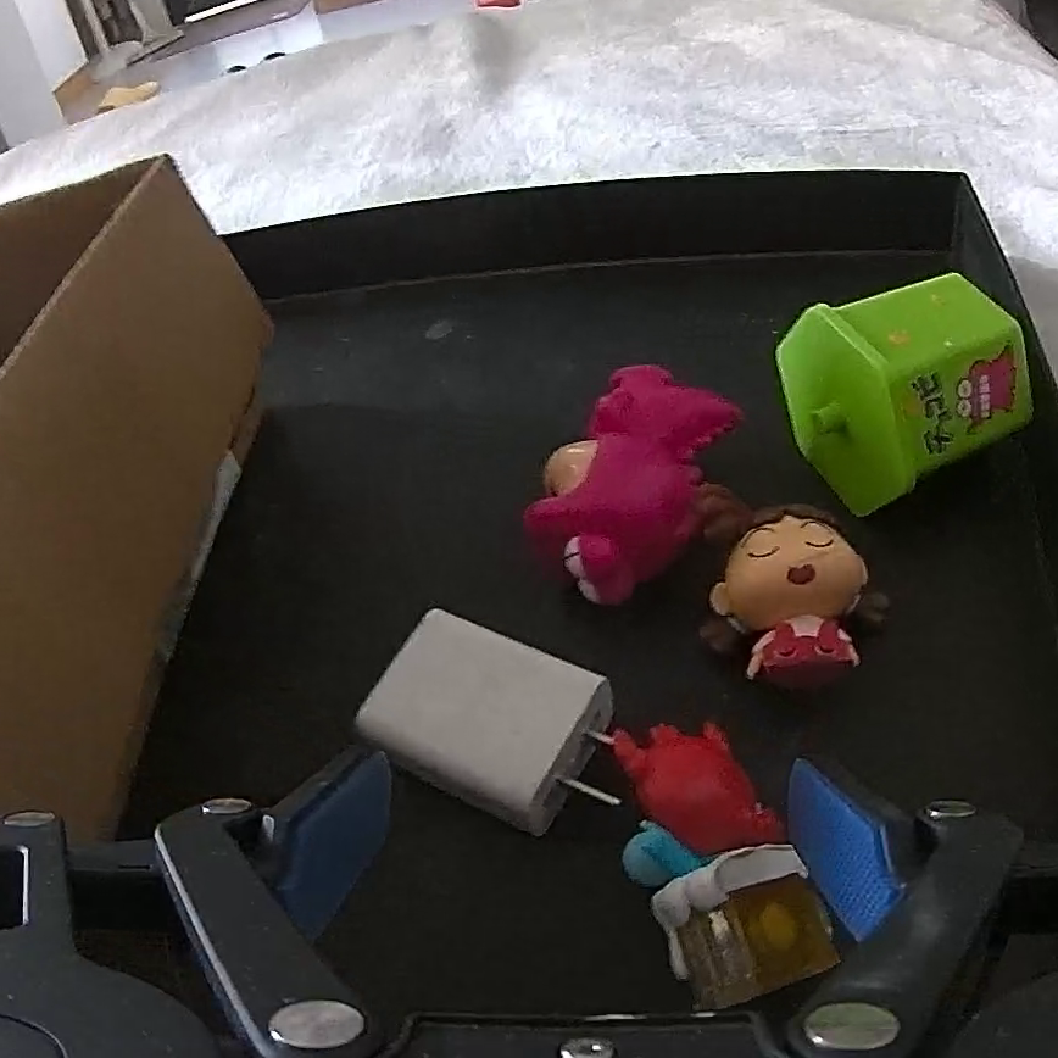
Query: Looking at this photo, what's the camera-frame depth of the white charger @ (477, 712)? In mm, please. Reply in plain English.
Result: The white charger @ (477, 712) is at a depth of 186 mm.
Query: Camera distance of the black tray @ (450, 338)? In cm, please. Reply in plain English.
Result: The estimated depth of the black tray @ (450, 338) from the camera is 29.9 cm.
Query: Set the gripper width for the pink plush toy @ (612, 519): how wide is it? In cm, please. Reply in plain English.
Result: A gripper closing on the pink plush toy @ (612, 519) needs an opening of about 3.5 cm.
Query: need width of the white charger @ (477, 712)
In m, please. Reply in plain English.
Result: The breadth of the white charger @ (477, 712) is about 0.048 m.
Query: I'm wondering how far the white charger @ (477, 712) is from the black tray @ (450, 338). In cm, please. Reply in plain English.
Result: distance from the black tray @ (450, 338) to the white charger @ (477, 712) is roughly 15.6 cm
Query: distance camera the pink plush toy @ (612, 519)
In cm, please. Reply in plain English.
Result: From where the picture was taken, the pink plush toy @ (612, 519) is about 20.4 cm away.
